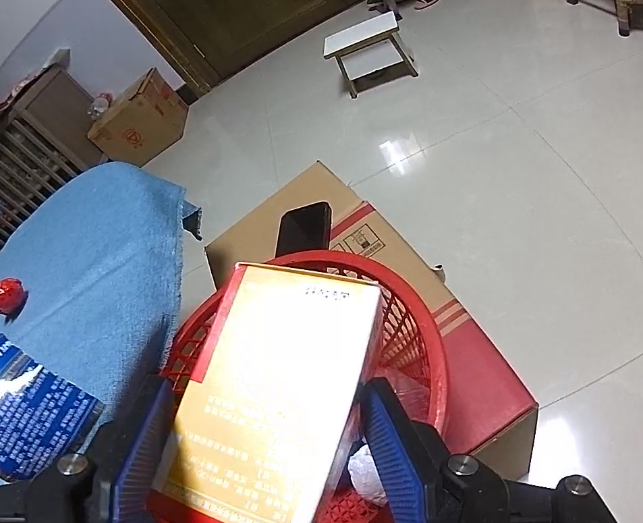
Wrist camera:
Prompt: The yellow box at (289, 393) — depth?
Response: approximately 10.1 centimetres

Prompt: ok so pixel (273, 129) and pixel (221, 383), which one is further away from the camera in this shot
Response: pixel (273, 129)

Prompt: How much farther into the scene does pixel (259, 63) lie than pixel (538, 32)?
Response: approximately 107.6 centimetres

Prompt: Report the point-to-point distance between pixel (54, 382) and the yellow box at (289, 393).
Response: approximately 13.3 centimetres

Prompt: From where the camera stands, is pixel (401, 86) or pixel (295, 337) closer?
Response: pixel (295, 337)

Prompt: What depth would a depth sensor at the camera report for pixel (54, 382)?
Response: approximately 16.0 centimetres

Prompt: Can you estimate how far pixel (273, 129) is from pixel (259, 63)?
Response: approximately 91.5 centimetres

